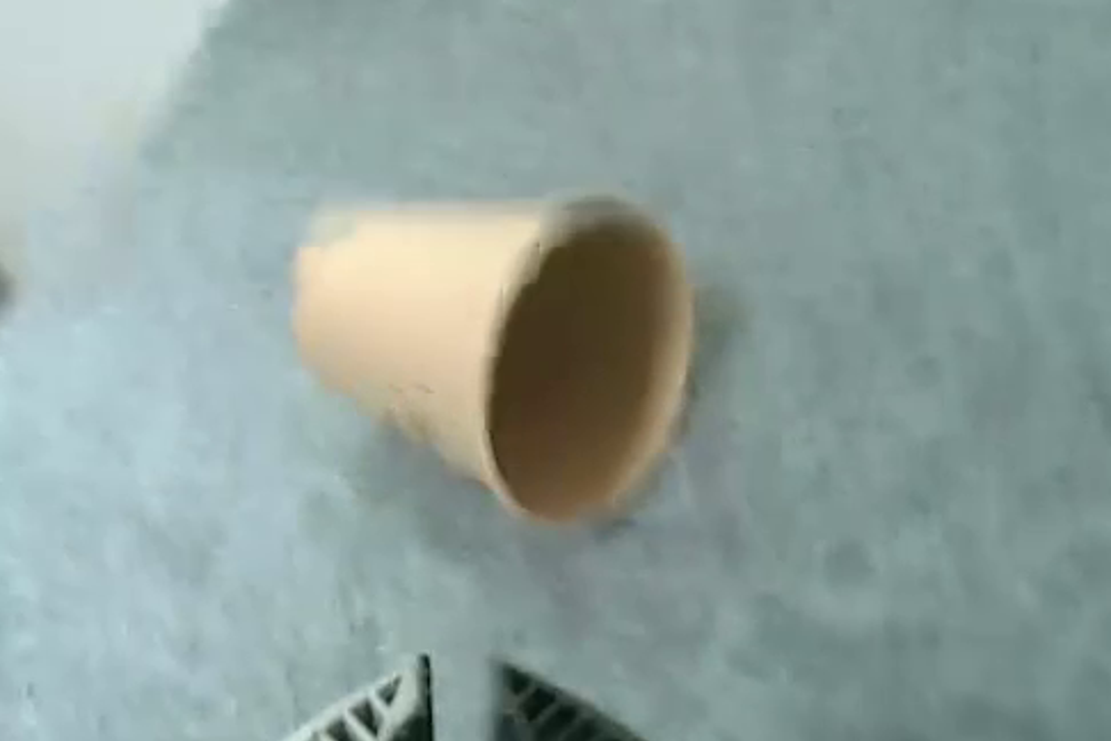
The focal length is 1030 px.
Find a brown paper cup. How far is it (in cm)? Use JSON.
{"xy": [419, 309], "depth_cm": 21.9}
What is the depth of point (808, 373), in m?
0.268
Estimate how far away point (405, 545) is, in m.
0.276
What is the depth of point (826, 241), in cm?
28.8
